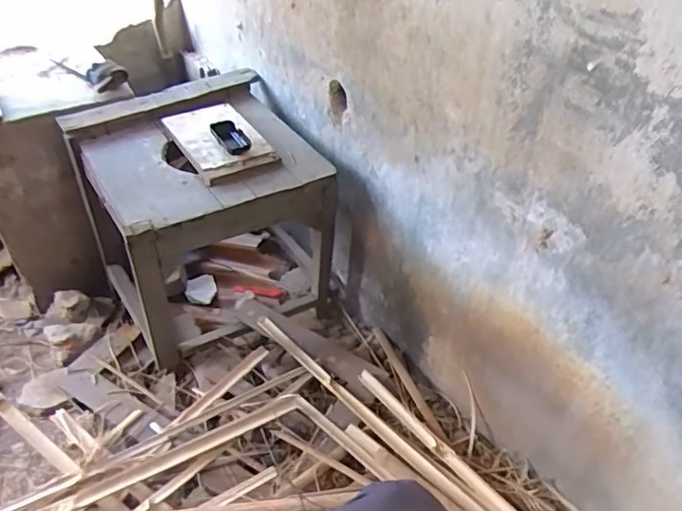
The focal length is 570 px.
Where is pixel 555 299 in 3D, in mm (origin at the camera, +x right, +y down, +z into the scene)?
(317, 65, 840)

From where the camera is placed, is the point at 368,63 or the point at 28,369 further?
the point at 28,369

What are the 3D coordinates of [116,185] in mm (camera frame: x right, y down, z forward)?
(-432, -134, 1091)

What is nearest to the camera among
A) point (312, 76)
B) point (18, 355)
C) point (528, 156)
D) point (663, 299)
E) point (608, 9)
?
point (608, 9)

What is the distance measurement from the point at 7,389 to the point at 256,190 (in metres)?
0.68

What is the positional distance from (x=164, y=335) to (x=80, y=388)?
0.20m

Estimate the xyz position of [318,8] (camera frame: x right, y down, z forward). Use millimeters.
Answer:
(-41, -458, 1051)

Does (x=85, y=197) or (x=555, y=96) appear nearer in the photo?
(x=555, y=96)

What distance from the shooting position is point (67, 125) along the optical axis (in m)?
1.15

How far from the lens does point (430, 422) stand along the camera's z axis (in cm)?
114.0

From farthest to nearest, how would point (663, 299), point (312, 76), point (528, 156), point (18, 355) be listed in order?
point (18, 355) → point (312, 76) → point (528, 156) → point (663, 299)

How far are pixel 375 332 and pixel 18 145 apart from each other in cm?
85.3

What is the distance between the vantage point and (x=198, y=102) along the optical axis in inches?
48.64

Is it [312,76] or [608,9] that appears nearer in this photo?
[608,9]

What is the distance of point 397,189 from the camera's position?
106.6 centimetres

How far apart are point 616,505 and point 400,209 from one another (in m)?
0.61

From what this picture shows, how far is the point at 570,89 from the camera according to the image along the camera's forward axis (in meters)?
0.69

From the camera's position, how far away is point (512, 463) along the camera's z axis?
106.0 centimetres

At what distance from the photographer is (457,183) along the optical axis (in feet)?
3.01

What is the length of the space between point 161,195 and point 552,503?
0.90 m

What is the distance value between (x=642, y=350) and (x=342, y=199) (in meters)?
0.67

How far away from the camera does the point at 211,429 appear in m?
1.08

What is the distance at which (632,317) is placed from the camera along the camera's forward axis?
74.3 centimetres
